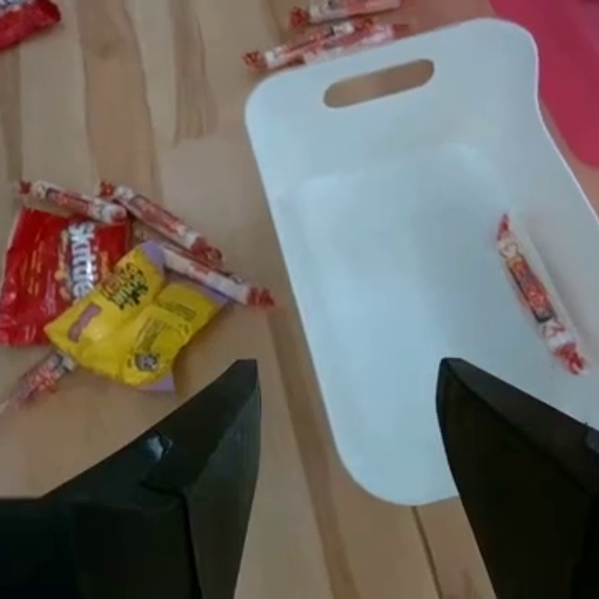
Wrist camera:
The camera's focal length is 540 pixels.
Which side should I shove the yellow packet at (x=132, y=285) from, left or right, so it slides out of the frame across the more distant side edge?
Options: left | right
left
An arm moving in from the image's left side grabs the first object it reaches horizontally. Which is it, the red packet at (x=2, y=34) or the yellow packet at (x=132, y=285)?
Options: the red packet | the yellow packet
the red packet
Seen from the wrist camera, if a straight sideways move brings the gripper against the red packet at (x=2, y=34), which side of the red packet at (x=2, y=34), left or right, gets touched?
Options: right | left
right
